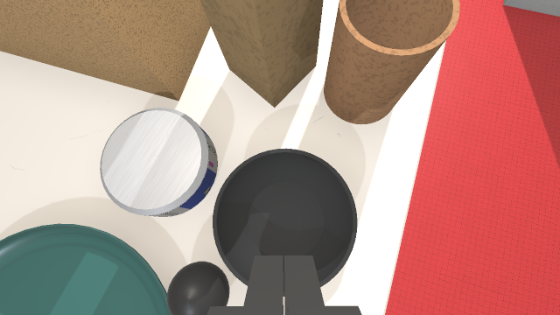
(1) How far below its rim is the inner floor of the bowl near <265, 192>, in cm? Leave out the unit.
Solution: 3.0
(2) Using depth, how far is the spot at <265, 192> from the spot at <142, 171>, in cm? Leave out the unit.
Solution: 9.5
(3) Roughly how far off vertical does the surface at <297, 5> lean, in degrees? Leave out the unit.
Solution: 0
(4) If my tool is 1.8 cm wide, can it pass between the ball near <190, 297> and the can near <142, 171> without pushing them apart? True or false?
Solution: true
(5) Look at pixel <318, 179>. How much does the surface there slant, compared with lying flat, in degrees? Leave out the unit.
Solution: 54
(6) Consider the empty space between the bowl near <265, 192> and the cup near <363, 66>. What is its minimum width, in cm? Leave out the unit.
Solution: 4.9
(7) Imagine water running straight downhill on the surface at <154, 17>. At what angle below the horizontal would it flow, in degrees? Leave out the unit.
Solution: 90
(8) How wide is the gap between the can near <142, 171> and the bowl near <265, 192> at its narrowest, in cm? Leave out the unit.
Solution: 1.8
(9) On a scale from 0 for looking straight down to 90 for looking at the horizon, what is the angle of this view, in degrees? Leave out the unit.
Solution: 14
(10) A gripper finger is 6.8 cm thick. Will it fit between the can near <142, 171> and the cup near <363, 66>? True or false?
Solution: true
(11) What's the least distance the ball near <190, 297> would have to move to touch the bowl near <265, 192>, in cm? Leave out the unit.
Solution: 1.1
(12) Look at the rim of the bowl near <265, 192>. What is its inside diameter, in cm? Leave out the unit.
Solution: 9.4
